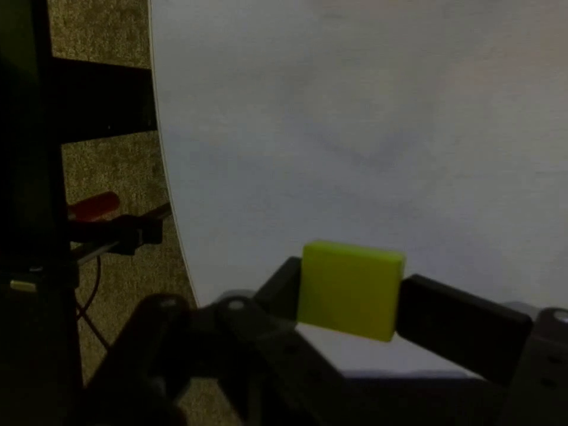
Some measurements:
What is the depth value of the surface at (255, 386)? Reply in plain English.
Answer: The camera is 101 mm from the surface at (255, 386).
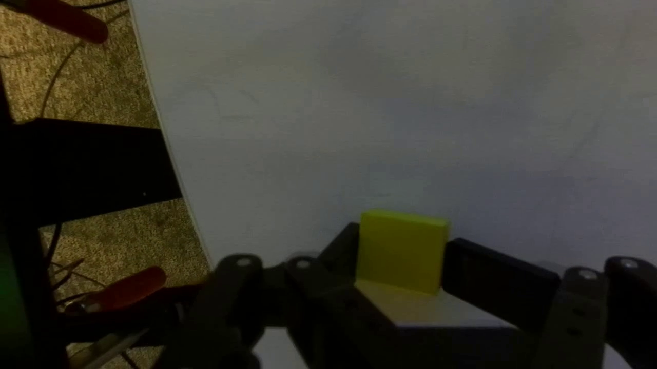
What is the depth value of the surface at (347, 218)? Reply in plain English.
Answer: The camera is 165 mm from the surface at (347, 218).
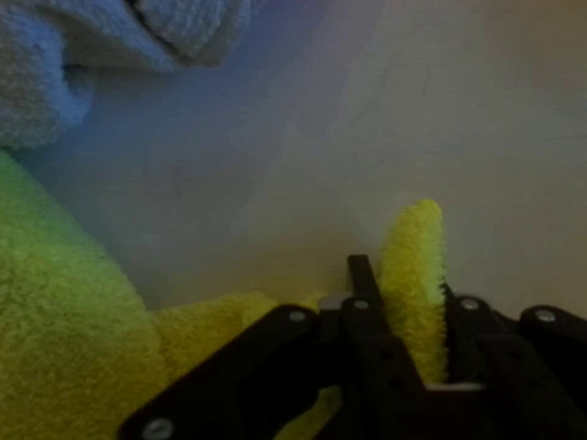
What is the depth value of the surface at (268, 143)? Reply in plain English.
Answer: The camera is 176 mm from the surface at (268, 143).
